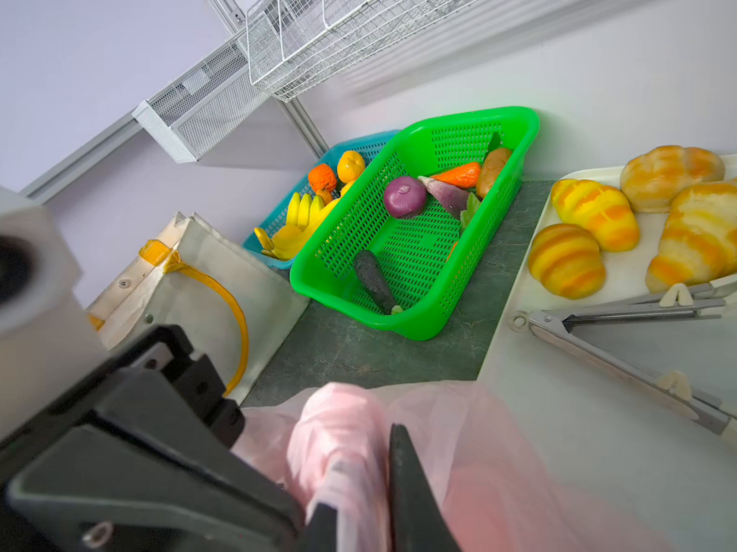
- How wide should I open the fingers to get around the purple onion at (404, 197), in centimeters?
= 7.4
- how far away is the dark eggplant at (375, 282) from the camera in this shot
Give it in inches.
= 17.9
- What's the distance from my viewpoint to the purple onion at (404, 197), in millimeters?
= 526
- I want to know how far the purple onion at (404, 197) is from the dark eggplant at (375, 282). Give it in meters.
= 0.157
